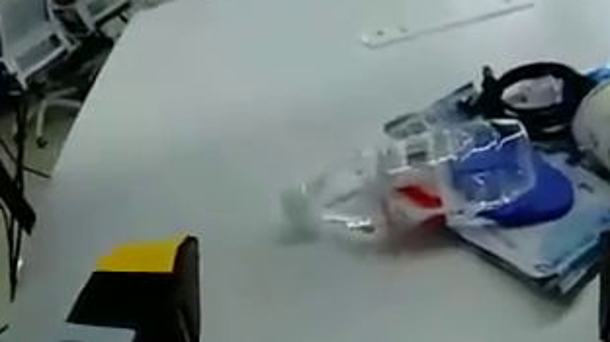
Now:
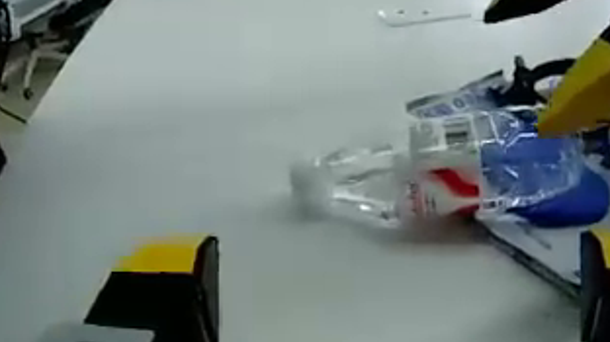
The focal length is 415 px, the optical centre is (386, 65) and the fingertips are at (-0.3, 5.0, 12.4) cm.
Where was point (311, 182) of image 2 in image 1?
[302, 206]
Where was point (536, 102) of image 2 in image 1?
[504, 111]
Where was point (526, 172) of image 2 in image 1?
[491, 179]
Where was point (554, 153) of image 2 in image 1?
[511, 160]
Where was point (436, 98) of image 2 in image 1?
[411, 117]
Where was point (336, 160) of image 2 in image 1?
[322, 184]
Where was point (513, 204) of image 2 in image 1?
[480, 209]
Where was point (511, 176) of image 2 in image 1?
[477, 184]
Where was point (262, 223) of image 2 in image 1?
[262, 246]
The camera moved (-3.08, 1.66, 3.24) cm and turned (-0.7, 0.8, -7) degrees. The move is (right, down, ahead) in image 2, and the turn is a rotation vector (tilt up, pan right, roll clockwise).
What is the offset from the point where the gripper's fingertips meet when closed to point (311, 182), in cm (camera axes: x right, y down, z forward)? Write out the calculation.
In image 1: (302, 206)
Lens distortion: too large to triangulate
Estimated depth ≈ 25.9 cm
Right of the camera ≈ -4.9 cm
Down from the camera ≈ 7.6 cm
Offset = (right, down, depth) - fingertips = (-4.9, 7.6, 25.9) - (-0.3, 5.0, 12.4) = (-4.6, 2.6, 13.5) cm
Is that point where the fingertips would close? no
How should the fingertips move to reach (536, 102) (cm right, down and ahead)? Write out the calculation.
In image 1: (504, 111)
Lens distortion: too large to triangulate
Estimated depth ≈ 33.1 cm
Right of the camera ≈ 12.6 cm
Down from the camera ≈ 3.1 cm
Offset = (right, down, depth) - fingertips = (12.6, 3.1, 33.1) - (-0.3, 5.0, 12.4) = (12.9, -1.9, 20.7) cm
Is that point where the fingertips would close? no
